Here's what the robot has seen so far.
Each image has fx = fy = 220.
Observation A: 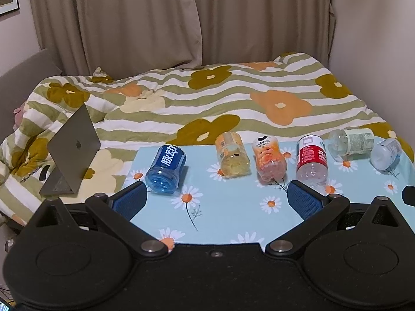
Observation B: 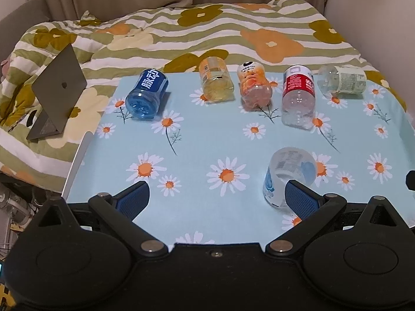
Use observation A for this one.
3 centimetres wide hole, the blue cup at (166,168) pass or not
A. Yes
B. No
B. No
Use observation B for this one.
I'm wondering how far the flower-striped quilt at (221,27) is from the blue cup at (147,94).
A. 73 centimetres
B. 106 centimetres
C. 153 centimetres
A. 73 centimetres
